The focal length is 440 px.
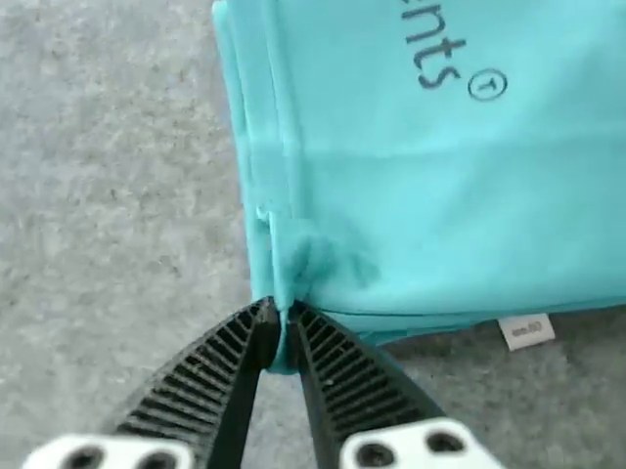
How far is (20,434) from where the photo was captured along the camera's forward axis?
17.0cm

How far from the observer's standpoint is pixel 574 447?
131 mm

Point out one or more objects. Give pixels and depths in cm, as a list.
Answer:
- small label (519, 331): 13.7 cm

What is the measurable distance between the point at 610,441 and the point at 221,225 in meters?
0.139

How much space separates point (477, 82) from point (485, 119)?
0.48 inches

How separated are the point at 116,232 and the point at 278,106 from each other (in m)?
0.079

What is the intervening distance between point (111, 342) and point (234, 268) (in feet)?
0.179

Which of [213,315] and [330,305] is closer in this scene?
[330,305]

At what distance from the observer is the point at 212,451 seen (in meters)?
0.076

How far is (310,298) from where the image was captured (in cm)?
13.1

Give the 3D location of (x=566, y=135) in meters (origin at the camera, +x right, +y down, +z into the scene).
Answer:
(0.074, -0.027, 0.126)

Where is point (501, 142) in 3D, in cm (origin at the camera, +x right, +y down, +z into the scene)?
(5.7, -2.6, 12.8)

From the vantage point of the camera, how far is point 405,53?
0.457 feet

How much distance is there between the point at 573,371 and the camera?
13.2cm

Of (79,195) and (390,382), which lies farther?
(79,195)

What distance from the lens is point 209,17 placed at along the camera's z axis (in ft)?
0.564

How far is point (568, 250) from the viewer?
12.2 cm
